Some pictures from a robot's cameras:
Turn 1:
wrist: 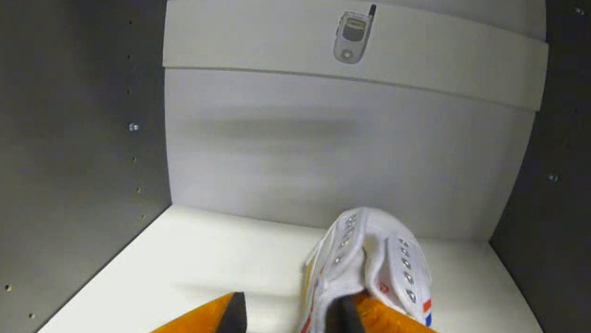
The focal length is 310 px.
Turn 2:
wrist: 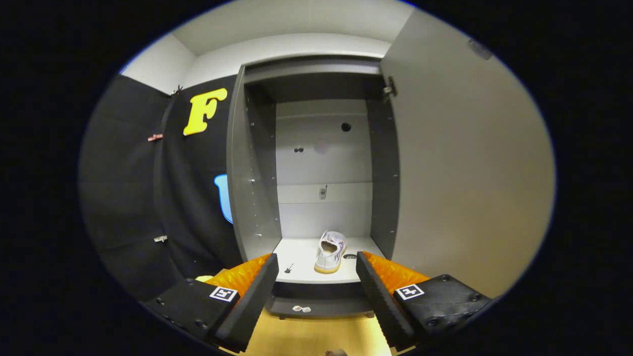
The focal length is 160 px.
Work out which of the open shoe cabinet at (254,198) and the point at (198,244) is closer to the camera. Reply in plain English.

That's the open shoe cabinet at (254,198).

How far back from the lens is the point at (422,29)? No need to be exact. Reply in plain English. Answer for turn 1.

Around 207 mm.

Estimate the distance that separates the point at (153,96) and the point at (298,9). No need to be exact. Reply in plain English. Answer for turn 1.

149 mm

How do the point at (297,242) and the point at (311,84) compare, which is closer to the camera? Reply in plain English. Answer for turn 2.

The point at (311,84) sits closer.

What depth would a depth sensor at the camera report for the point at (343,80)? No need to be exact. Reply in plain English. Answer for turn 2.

360 mm, roughly.

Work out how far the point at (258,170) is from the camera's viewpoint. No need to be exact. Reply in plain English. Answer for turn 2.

Approximately 426 mm.

